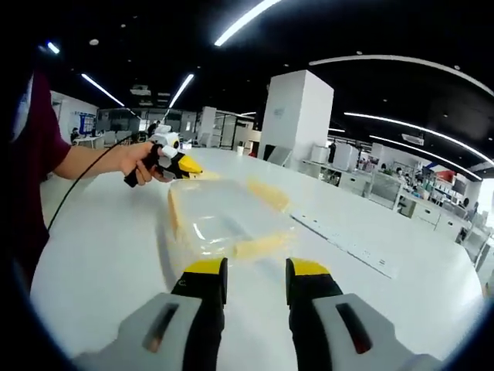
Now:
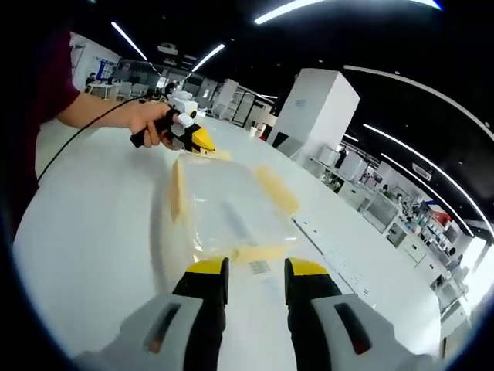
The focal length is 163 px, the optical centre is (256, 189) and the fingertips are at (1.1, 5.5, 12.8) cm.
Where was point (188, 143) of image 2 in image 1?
[177, 172]
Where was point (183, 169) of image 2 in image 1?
[176, 195]
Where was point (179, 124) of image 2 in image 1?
[164, 156]
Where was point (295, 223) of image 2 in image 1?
[294, 219]
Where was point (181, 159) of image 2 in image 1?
[173, 187]
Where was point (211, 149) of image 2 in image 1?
[199, 172]
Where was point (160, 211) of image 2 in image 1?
[165, 238]
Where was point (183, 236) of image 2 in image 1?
[187, 250]
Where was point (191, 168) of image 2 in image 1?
[183, 193]
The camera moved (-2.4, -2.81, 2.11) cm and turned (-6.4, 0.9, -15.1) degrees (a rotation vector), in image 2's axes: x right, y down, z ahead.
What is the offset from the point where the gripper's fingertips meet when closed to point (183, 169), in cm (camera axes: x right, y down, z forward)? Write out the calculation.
Match in image 1: (176, 195)
Lens distortion: too large to triangulate
Depth by eye ≈ 19.4 cm
Right of the camera ≈ -9.5 cm
Down from the camera ≈ -2.5 cm
From the fingertips = (right, down, depth) - fingertips = (-9.5, -2.5, 19.4) - (1.1, 5.5, 12.8) = (-10.6, -8.0, 6.6) cm
Between the fingers? no
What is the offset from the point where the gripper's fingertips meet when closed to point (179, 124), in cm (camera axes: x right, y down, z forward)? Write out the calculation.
Match in image 1: (164, 156)
Lens distortion: large, but it mostly cancels out here
Corrected for the turn = (164, 156) rotated by (6.4, -0.9, 15.1) degrees = (172, 112)
Disparity in y = 112 - 124 = -12 px
Pixels from centre = 112 - 189 = -77 px
Depth = (focal length * move down - pixels from centre * move ahead) / disparity = (163 * (-2.81) - (-77) * 2.11) / (-12) = (-458.03 - (-162.47)) / (-12) = -295.56 / (-12) = 24.6 cm
Right of the camera ≈ -13.5 cm
Down from the camera ≈ -11.5 cm
From the fingertips = (right, down, depth) - fingertips = (-13.5, -11.5, 24.6) - (1.1, 5.5, 12.8) = (-14.6, -17.0, 11.8) cm
Between the fingers? no
